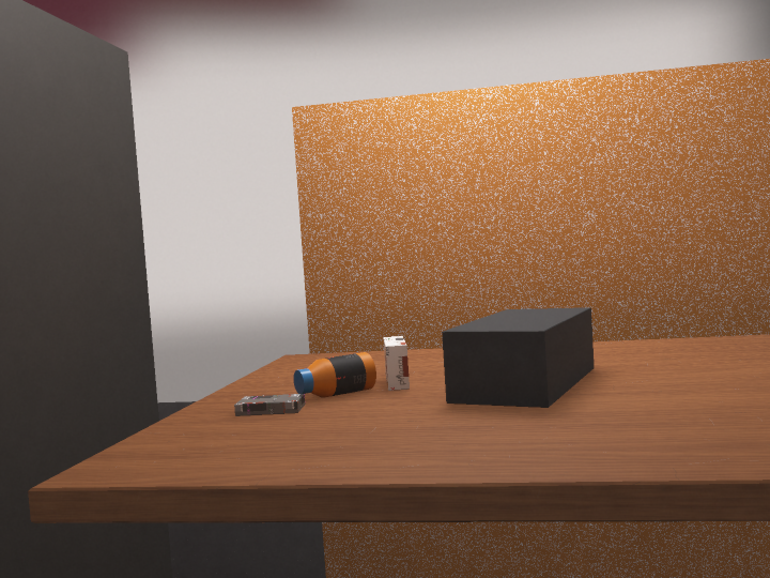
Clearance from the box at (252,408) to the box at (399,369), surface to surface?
113mm.
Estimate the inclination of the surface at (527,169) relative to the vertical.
0 deg.
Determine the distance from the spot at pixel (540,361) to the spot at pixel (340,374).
253mm.
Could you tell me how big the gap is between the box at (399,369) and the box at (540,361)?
78mm.
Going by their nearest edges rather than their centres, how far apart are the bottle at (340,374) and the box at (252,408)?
12mm.
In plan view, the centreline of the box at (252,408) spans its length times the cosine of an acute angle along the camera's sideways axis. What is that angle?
5 deg.
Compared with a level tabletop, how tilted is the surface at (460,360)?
90 deg.
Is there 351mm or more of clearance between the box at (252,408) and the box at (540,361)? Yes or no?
No.
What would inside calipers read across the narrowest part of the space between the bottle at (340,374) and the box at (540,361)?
114mm.
